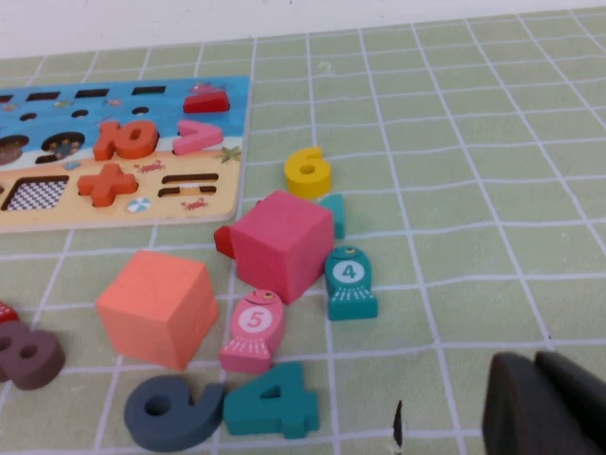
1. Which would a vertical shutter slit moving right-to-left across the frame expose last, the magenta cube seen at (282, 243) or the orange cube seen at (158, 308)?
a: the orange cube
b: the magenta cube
a
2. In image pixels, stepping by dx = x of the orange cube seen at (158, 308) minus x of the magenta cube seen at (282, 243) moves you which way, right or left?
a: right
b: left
b
